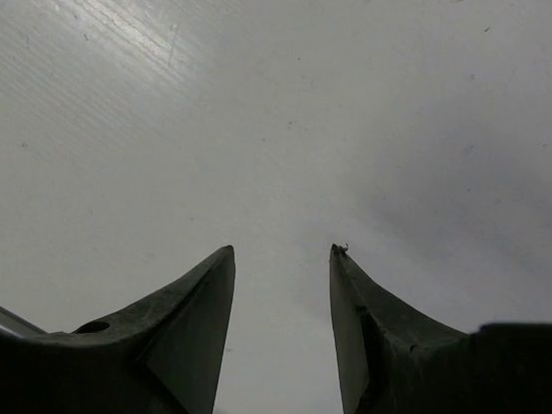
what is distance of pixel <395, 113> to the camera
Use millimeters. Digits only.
205
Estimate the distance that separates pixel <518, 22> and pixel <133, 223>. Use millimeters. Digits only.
240
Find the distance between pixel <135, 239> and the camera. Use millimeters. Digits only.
262
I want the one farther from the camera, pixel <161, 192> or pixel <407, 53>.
pixel <161, 192>
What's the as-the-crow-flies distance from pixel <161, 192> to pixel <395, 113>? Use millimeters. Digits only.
144
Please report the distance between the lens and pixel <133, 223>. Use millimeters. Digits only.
257
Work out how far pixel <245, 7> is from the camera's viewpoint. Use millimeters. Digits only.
193
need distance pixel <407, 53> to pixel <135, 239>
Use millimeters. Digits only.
197
